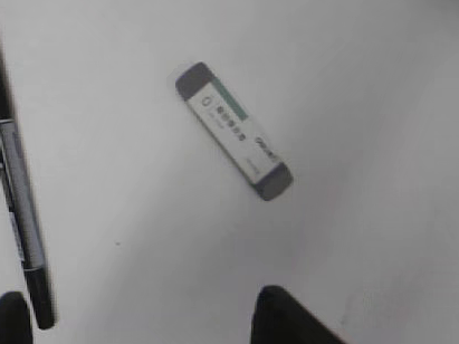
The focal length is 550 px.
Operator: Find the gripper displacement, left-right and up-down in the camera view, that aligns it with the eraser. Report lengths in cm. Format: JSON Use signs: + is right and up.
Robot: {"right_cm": 4, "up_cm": 2}
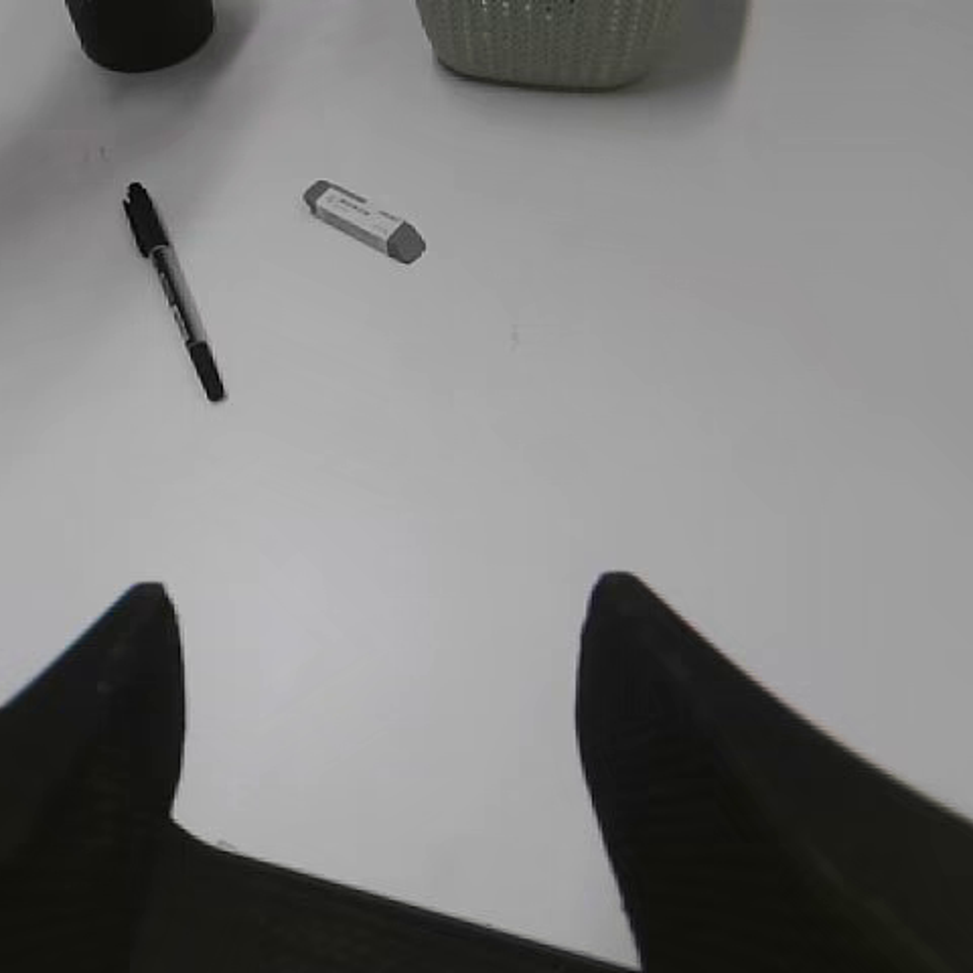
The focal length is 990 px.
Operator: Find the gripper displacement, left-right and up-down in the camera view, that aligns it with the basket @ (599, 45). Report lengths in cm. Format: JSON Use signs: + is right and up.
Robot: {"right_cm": 11, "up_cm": 5}
